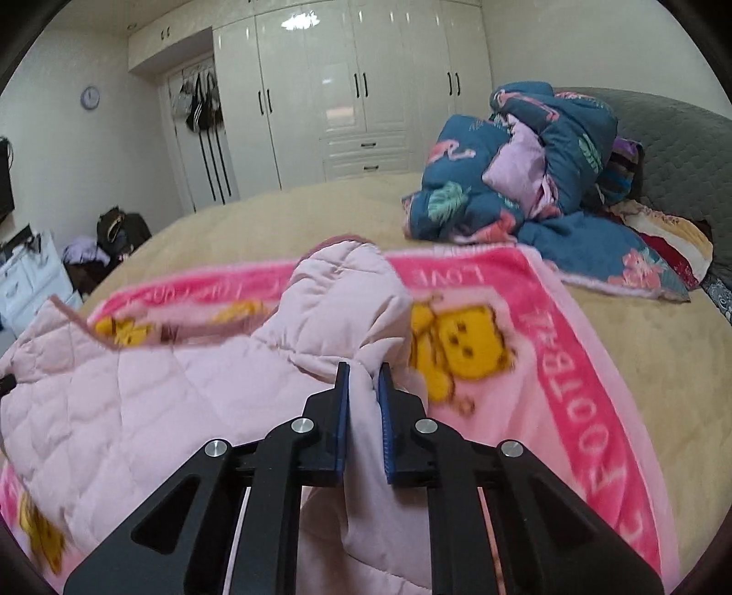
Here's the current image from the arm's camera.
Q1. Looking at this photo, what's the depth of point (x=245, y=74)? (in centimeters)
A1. 160.1

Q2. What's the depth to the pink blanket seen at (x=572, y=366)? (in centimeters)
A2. 26.8

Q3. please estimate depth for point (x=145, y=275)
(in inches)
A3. 27.1

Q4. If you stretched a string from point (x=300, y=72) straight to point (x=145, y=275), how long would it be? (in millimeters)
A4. 2024

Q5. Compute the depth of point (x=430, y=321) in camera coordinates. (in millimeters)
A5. 373

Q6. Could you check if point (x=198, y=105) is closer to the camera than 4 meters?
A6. Yes

